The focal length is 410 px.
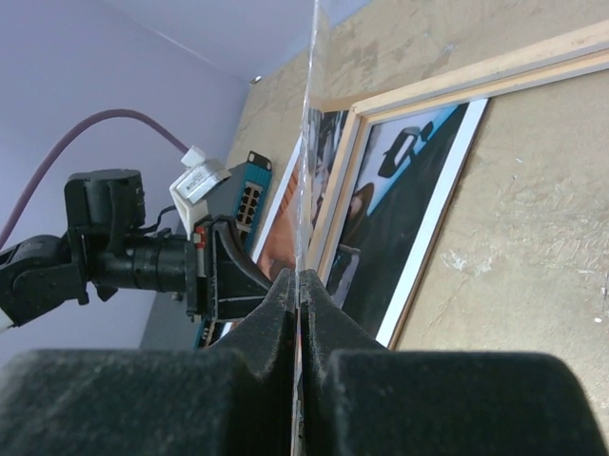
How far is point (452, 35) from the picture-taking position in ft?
1.279

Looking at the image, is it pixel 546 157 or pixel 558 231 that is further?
pixel 546 157

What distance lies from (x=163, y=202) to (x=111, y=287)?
17.37 inches

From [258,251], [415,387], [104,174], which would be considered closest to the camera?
[415,387]

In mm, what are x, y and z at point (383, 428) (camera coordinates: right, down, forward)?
(6, 15, 30)

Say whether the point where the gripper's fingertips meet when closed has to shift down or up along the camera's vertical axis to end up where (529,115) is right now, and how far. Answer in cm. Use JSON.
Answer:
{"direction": "up", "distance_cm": 9.8}

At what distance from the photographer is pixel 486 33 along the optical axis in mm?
352

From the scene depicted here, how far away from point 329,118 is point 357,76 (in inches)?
2.41

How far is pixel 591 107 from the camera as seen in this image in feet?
0.846

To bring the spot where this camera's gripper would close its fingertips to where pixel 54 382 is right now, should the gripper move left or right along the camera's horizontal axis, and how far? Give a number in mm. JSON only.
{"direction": "left", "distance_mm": 18}

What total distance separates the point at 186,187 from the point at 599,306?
325 millimetres

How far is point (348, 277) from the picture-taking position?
39.7 cm

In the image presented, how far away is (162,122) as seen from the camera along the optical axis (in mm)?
843

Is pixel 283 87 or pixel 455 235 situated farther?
pixel 283 87

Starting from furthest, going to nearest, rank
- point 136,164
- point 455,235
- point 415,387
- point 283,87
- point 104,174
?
point 136,164
point 283,87
point 104,174
point 455,235
point 415,387

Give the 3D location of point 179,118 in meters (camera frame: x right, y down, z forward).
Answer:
(-0.261, -0.228, 0.860)

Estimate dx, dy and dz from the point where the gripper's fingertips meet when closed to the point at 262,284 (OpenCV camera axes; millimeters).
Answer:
(-40, 39, 265)

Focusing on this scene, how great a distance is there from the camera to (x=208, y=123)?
892 millimetres

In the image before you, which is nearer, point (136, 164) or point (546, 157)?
point (546, 157)

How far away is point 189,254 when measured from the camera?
15.32 inches

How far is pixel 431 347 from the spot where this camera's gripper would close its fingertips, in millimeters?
189

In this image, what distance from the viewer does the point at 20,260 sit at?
0.367m

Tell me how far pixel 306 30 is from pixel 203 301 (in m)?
0.506

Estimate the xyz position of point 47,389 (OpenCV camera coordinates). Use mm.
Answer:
(-20, 13, 32)

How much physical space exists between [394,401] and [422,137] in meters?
0.367

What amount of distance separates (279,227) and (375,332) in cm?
24.5

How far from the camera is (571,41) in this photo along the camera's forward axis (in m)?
0.281
